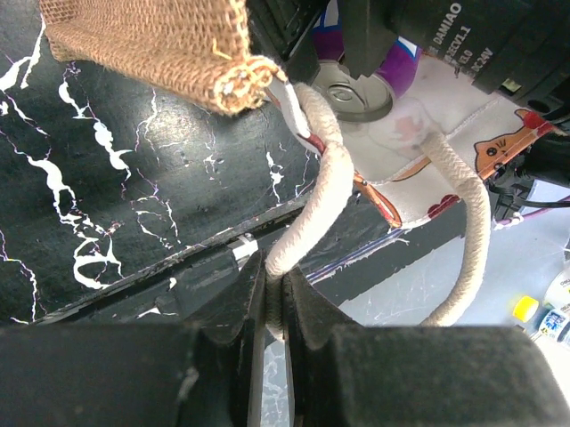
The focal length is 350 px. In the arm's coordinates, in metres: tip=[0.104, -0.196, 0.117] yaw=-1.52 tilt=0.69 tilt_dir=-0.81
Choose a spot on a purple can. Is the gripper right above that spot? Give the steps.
Purple can: at (367, 98)
Where the gripper would land: (194, 187)
Offset right in the picture ≈ 0.064 m
Offset up in the picture ≈ 0.061 m
Picture right, in the arm's axes = (cos(yaw), sin(yaw)) = (cos(-1.52), sin(-1.52)) = (0.051, -0.999)
Picture up, in the arm's axes = (-sin(yaw), cos(yaw)) = (0.999, 0.051)
Move = offset right × picture right + offset up × picture up = 0.064 × (0.051, -0.999) + 0.061 × (0.999, 0.051) = (0.064, -0.061) m
Target = tip + move = (0.104, -0.196) + (0.064, -0.061) = (0.168, -0.257) m
Distance to move = √(0.064² + (-0.061)²) = 0.088 m
Lined up (within 0.02 m)? 0.088 ≥ 0.02, so no
